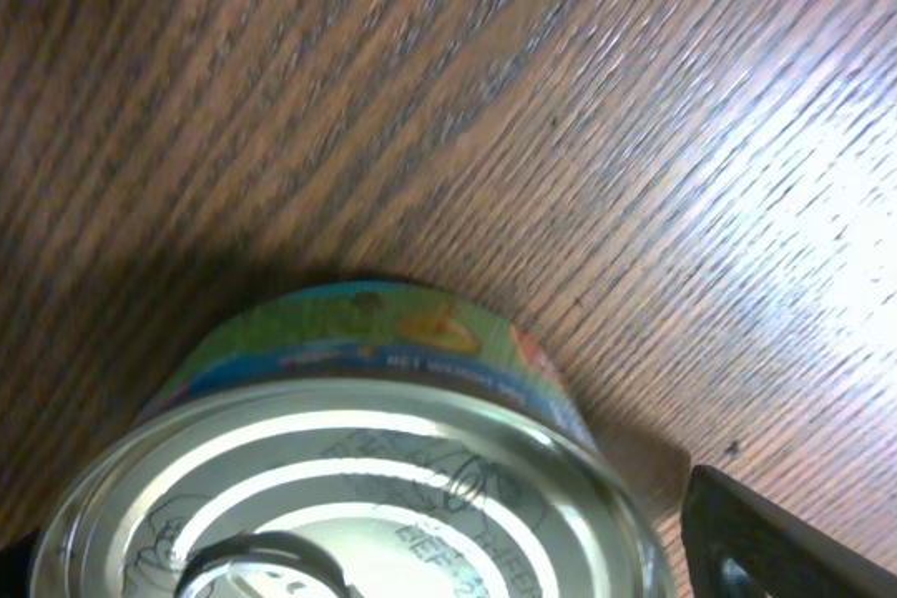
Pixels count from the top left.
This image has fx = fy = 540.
the can separation from fingertips: 4 centimetres
